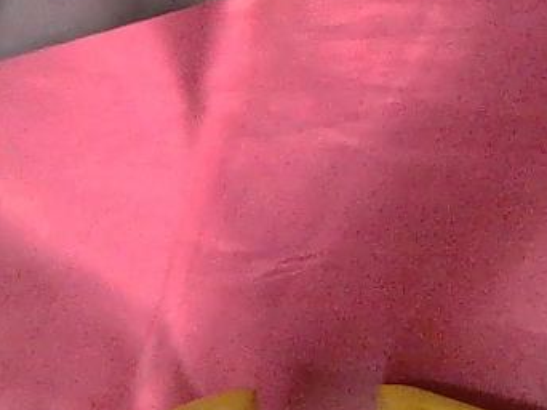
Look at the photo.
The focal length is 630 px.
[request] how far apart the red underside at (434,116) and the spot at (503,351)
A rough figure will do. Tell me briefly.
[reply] Best guess: 34mm.
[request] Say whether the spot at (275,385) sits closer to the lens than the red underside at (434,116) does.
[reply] no
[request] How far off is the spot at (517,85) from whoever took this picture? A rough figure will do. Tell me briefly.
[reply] Looks like 75mm.
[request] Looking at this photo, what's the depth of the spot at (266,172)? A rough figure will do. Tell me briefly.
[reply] Somewhere near 92mm.
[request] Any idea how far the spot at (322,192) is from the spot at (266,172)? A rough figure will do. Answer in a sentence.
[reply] The distance is about 9mm.
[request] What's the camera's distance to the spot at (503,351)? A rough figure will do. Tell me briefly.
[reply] 84mm, roughly.
